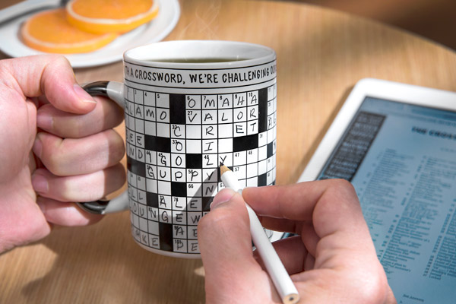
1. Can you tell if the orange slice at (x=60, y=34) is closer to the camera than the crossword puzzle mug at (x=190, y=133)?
no
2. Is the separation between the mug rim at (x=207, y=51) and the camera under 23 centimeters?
no
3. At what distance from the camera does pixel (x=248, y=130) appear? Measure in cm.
about 38.2 centimeters
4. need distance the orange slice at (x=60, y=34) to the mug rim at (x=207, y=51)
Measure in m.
about 0.263 meters
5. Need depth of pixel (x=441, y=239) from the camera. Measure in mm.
about 434 millimeters
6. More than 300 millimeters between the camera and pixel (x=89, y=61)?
yes
